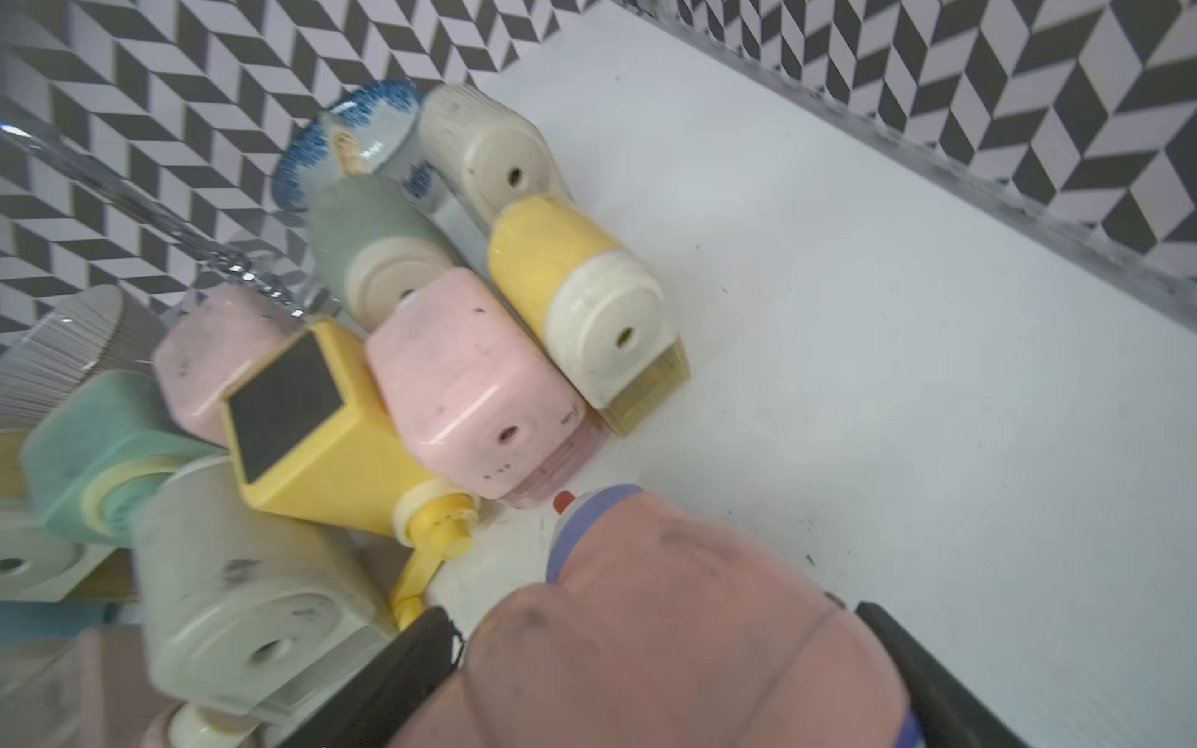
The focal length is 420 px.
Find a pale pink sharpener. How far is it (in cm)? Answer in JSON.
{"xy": [466, 401], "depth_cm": 13.5}
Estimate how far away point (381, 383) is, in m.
0.149
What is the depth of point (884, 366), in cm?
19.2
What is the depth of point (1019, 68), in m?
0.214
